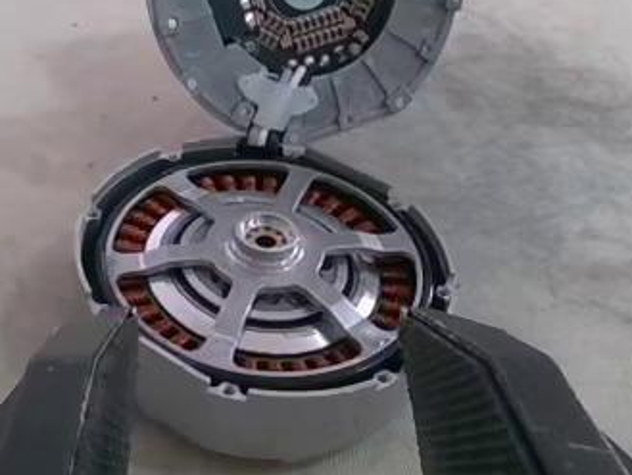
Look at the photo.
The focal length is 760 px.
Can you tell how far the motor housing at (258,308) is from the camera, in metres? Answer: 0.164 metres.
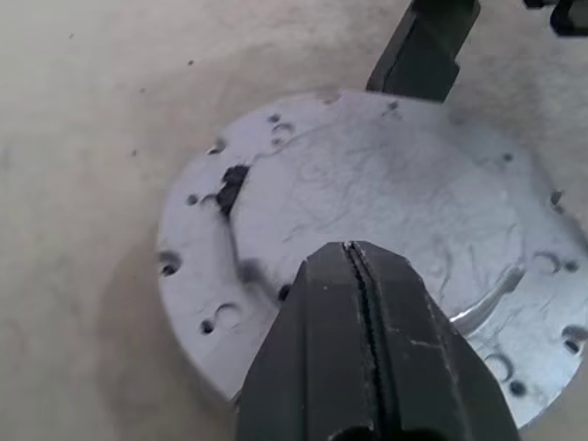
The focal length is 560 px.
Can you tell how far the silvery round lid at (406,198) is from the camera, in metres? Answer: 0.122 metres.
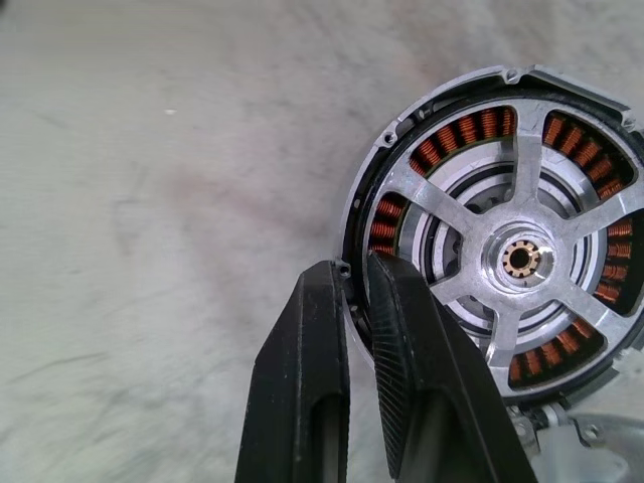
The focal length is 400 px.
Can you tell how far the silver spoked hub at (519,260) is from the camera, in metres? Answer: 0.110 metres.
